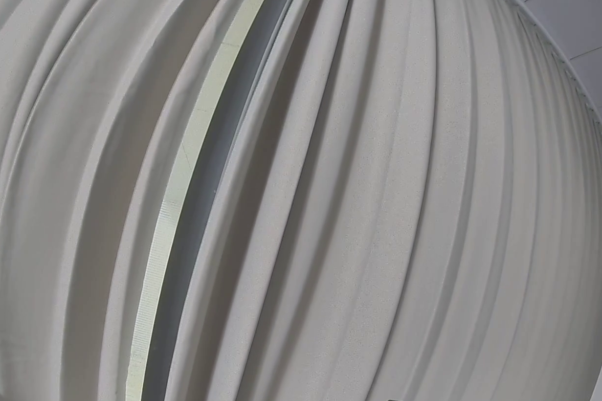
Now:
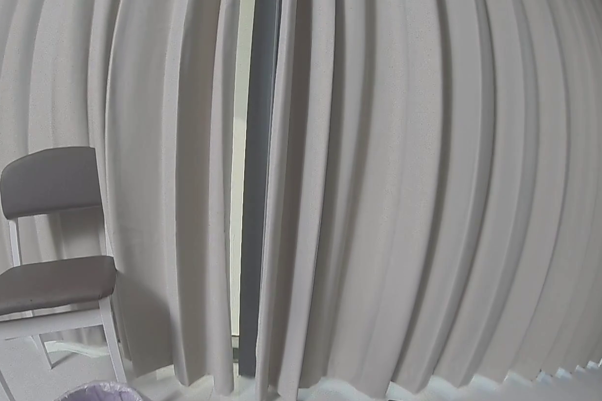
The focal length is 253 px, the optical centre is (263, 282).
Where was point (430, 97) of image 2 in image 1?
[396, 263]
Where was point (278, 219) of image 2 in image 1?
[180, 399]
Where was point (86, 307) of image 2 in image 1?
out of view
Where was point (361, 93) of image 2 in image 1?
[316, 246]
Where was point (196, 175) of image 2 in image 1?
[93, 309]
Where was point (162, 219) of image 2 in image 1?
[52, 337]
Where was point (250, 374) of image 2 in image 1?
out of view
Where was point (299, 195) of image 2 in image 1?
[215, 362]
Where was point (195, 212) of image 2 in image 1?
[87, 351]
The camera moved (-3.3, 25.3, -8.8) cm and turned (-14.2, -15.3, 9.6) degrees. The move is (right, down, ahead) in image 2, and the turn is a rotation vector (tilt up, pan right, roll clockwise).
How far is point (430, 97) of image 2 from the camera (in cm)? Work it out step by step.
In image 1: (396, 263)
Lens distortion: too large to triangulate
Estimated depth ≈ 46.8 cm
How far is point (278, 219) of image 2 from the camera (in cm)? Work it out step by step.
In image 1: (180, 399)
Lens distortion: too large to triangulate
Estimated depth ≈ 56.6 cm
